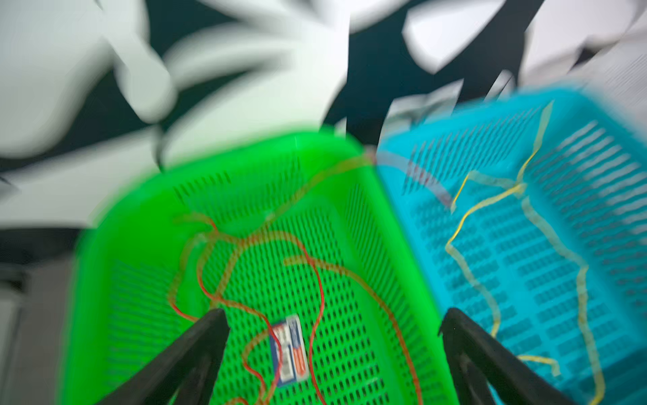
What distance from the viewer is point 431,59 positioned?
10.06 inches

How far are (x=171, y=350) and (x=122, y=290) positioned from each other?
187 millimetres

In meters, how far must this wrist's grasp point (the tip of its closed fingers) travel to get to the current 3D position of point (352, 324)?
0.171

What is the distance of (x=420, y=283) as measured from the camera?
0.568ft

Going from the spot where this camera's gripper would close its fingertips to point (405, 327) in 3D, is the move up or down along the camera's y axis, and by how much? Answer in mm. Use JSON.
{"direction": "down", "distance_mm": 56}

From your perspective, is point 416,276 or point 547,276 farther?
point 547,276

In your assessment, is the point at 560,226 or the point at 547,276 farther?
the point at 560,226

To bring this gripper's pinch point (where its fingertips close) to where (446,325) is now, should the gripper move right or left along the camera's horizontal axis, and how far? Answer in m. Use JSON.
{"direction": "right", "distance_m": 0.048}

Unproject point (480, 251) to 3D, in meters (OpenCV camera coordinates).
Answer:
(0.183, 0.065, 0.274)

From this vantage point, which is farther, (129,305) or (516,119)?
(516,119)

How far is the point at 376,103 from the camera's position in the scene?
0.282 m

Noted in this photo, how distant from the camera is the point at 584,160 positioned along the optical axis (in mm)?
259

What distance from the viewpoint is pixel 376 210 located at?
0.204 meters

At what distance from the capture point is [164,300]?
0.760 feet

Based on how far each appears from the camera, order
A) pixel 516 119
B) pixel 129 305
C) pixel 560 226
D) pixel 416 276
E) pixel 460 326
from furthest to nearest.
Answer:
pixel 560 226 → pixel 516 119 → pixel 129 305 → pixel 416 276 → pixel 460 326

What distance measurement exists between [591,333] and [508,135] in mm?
218

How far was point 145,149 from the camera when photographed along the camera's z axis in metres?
0.223

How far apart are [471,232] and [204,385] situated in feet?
0.991

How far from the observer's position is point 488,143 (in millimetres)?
275

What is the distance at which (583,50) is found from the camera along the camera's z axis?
33.0cm

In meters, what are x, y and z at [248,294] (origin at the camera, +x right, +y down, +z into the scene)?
(-0.093, 0.106, 0.258)

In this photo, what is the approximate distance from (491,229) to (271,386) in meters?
0.302

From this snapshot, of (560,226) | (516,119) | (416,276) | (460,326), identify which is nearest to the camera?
(460,326)

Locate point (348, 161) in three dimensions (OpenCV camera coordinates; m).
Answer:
(0.019, -0.032, 0.229)

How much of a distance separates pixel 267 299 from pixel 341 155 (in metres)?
0.172

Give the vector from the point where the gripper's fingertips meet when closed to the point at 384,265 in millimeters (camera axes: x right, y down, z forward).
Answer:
(50, 10, 112)

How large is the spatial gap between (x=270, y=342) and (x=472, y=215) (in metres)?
0.280
